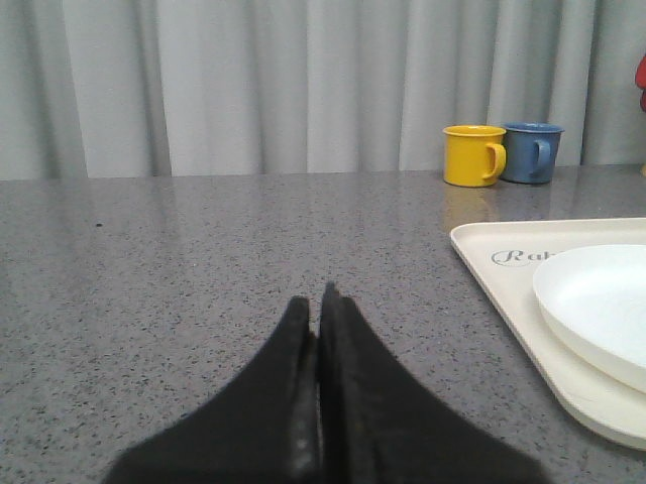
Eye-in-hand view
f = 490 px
1. Tell me the distance from the camera to the tray at (505, 292).
0.350 m.
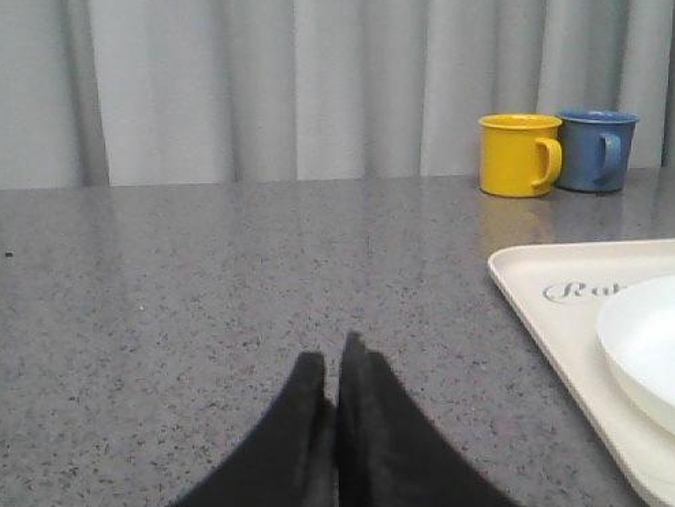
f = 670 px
2. Tell me the distance from the camera to the surface at (84, 172).
0.713 m.
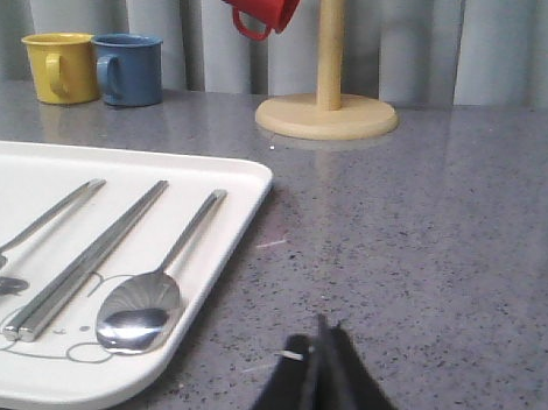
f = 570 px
3. Tell me the distance from the camera to the surface at (455, 210).
0.396 m.
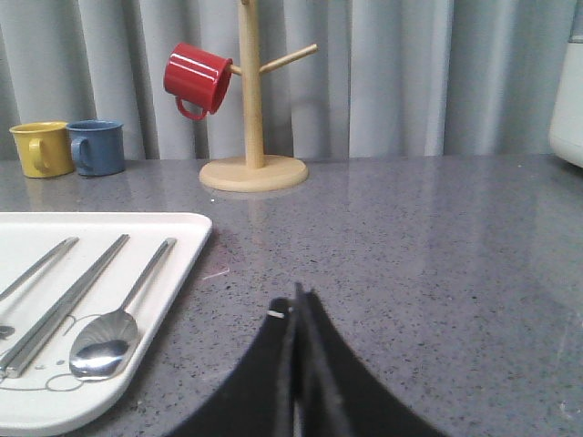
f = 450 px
4. Tell me the distance from the camera to the spoon at (108, 344).
0.263 m.
